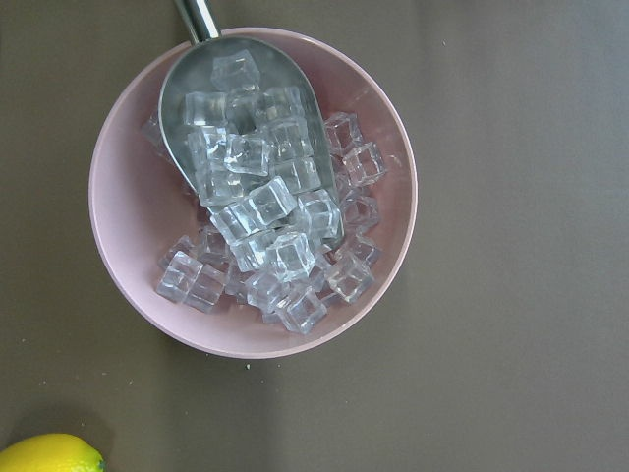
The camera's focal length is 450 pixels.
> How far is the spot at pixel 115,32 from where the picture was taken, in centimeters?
Looks like 37.7 cm.
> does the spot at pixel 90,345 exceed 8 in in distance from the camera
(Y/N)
Y.
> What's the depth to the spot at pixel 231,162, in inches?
Roughly 11.2 in from the viewpoint.
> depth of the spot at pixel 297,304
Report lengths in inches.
I'd say 11.4 in.
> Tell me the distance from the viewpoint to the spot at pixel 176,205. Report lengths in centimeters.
That's 34.8 cm.
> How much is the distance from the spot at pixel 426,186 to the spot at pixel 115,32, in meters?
0.286 m
